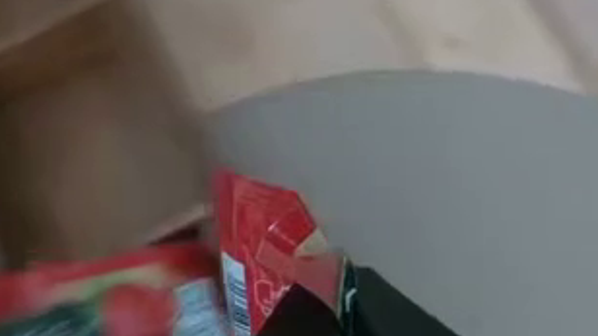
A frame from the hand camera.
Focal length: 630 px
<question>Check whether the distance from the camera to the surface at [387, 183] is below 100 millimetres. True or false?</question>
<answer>false</answer>
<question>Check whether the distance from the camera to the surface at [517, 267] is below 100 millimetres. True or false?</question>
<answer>false</answer>
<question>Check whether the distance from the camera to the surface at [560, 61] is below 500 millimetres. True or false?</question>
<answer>true</answer>
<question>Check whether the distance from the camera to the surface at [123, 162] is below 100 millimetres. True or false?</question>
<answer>false</answer>
